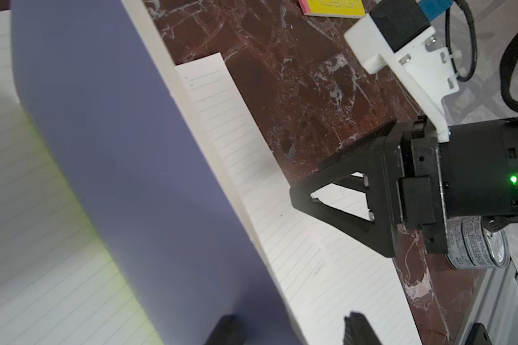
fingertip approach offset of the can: 26 cm.
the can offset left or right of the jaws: 25 cm right.
